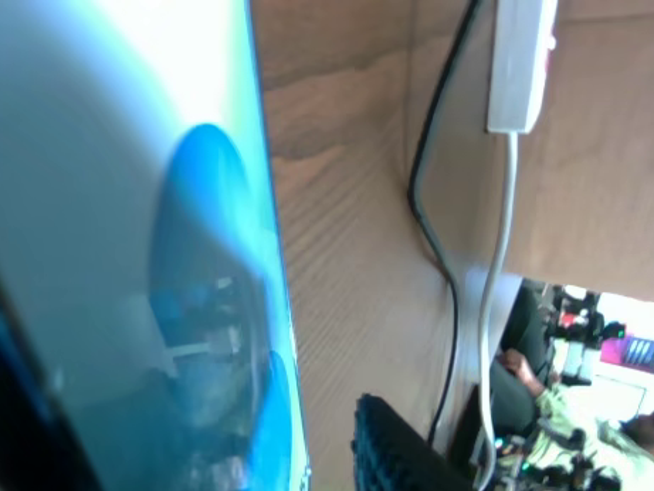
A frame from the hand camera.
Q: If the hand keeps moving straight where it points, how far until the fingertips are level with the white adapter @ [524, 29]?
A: 22.5 cm.
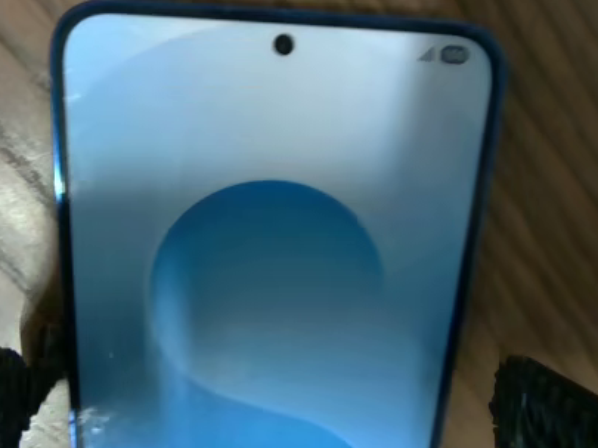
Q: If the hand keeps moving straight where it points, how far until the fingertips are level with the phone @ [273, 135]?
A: 1.0 cm.
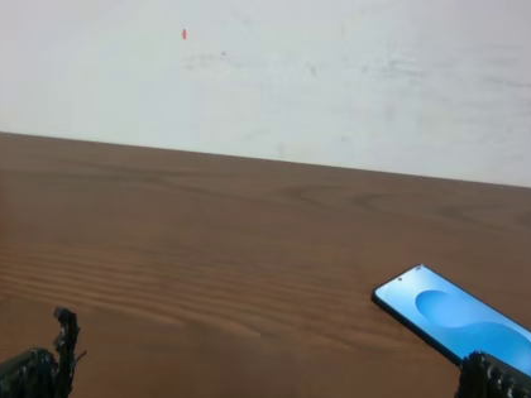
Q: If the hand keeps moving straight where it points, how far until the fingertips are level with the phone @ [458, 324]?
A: 19.6 cm.
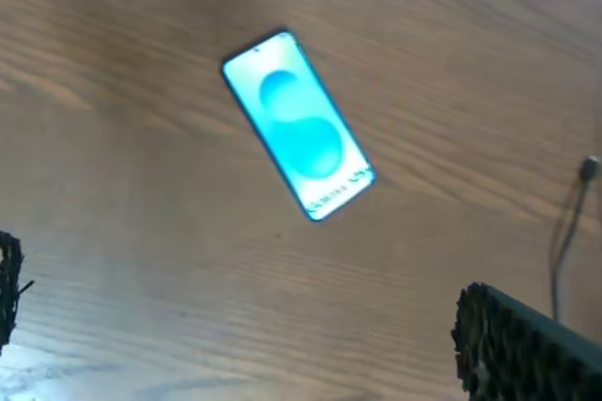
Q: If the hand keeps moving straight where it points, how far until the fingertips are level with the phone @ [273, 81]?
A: 31.5 cm.
